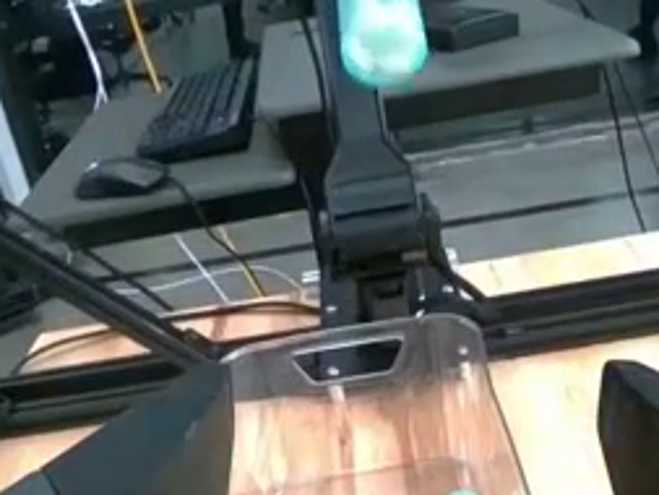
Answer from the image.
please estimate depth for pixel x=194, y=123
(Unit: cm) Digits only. 117
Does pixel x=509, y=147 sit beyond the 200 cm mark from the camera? yes
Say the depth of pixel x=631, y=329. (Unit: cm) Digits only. 67
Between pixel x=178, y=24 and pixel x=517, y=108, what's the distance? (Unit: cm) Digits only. 285
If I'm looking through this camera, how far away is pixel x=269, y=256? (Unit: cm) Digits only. 250
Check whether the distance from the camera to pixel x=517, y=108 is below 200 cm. yes
